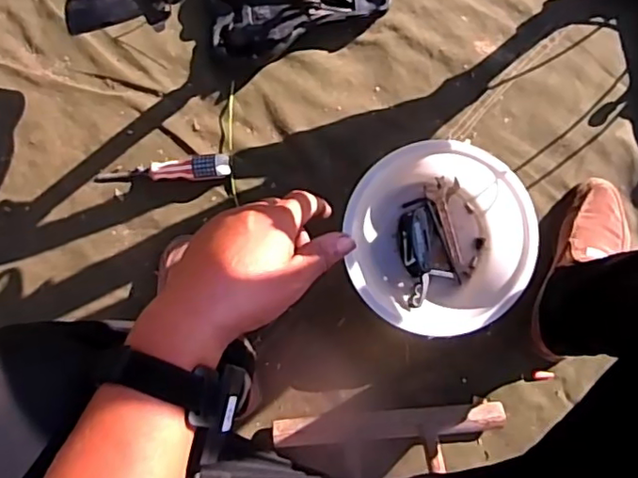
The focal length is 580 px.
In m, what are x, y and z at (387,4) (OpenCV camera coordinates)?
(0.094, -0.324, 0.804)

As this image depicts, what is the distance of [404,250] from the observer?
0.823m

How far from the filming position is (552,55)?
82.7cm

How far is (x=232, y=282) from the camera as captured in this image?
37.1cm

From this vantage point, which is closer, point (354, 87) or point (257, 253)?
point (257, 253)

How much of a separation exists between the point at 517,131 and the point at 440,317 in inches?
11.15

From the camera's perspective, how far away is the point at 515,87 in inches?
32.52

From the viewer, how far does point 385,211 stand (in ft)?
2.652

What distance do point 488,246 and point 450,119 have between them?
0.189 metres

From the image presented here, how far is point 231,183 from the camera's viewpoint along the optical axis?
0.827m

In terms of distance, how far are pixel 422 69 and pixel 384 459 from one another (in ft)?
1.788

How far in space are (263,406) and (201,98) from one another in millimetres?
452

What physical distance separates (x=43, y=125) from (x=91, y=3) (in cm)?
18.8

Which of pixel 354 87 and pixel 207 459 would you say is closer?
pixel 207 459

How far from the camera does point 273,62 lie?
80.4cm

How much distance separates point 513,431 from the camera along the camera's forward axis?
32.44 inches

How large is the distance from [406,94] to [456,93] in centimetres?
7.2

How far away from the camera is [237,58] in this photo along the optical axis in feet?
2.682

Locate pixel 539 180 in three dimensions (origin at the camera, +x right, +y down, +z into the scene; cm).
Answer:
(31.7, -8.4, 83.5)

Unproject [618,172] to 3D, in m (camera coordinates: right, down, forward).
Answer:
(0.429, -0.095, 0.833)
